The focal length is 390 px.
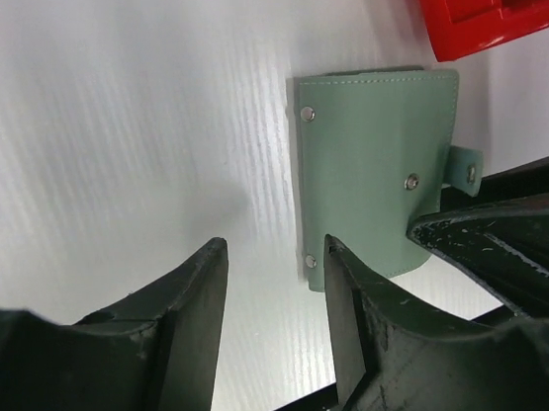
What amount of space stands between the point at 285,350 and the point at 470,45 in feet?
0.56

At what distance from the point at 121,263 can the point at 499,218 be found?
16.3 centimetres

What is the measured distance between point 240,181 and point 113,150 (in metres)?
0.06

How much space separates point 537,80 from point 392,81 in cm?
12.4

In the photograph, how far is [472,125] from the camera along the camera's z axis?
221 millimetres

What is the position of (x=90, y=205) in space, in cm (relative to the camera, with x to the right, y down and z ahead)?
(-7.4, 0.0, 15.5)

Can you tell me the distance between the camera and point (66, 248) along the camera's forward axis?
0.508ft

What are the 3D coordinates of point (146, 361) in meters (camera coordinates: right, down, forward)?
(-0.020, 0.025, 0.061)

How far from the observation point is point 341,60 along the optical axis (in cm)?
18.1

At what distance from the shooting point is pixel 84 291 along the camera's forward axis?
0.16 m

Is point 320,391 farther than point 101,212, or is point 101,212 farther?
point 320,391

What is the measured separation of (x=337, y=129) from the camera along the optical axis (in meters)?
0.17

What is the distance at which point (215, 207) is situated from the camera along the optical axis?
17.5 centimetres

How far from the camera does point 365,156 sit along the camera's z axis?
180 mm

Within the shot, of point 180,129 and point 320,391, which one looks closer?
point 180,129

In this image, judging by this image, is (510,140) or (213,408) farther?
(510,140)

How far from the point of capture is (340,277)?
110 millimetres
